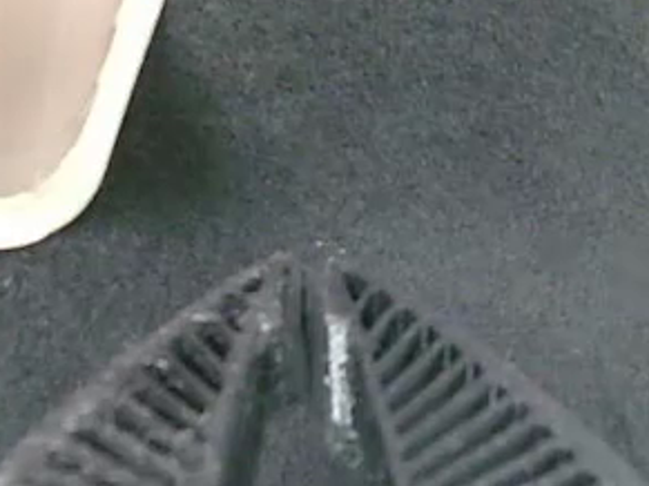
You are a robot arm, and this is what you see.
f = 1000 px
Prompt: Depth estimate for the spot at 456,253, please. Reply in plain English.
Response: It's roughly 22.7 cm from the lens.

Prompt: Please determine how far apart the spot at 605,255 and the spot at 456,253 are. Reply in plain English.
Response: 3.9 cm

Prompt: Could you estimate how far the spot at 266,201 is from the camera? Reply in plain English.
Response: The spot at 266,201 sits about 21.9 cm away.

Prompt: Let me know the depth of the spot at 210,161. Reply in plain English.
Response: Looks like 21.9 cm.

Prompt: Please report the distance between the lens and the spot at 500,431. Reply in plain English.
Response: Somewhere near 10.5 cm.

